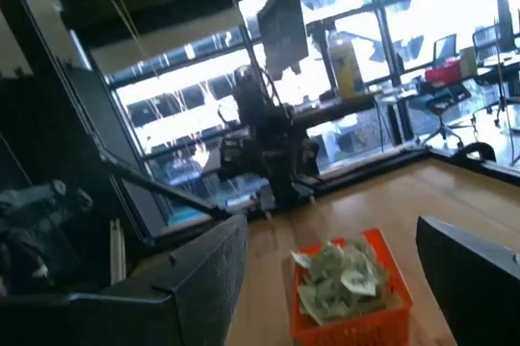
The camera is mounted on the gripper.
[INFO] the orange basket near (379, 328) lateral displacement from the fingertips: Right by 2 inches
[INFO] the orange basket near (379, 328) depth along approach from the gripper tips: 5 inches
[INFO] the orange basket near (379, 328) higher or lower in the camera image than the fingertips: Lower
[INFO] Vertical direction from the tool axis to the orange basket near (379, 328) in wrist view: Down
